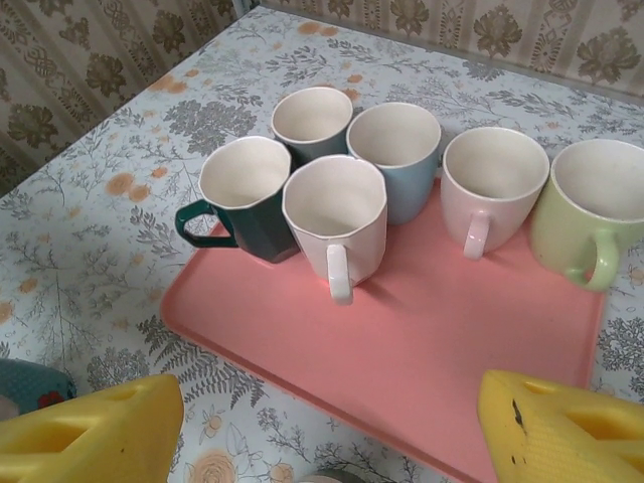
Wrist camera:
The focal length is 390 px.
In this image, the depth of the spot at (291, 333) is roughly 36.9 centimeters.
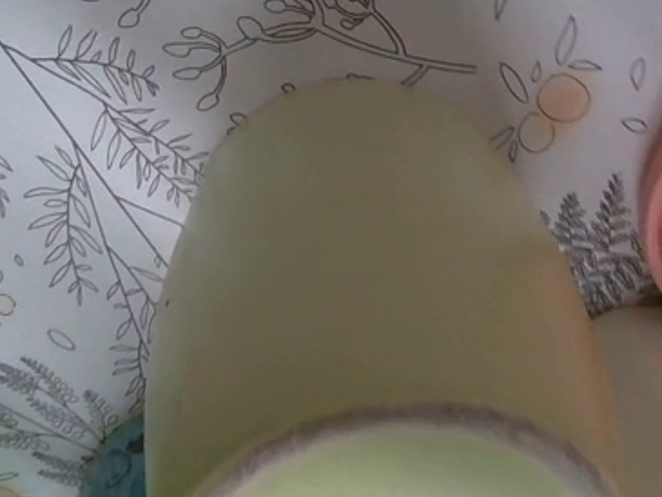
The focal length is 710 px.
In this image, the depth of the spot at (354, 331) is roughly 8.2 centimeters.
